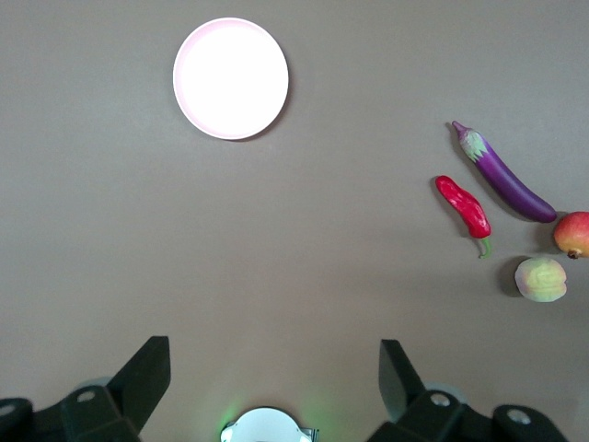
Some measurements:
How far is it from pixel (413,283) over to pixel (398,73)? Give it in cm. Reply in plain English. Measured point to point, pixel (413,283) and pixel (398,73) are 38.3 cm apart.
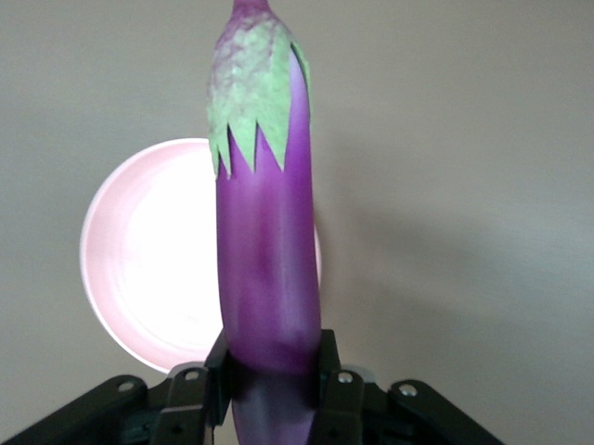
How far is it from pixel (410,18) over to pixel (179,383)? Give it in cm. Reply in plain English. Measured point to point, pixel (410,18) and pixel (179,383) are 30.1 cm apart.
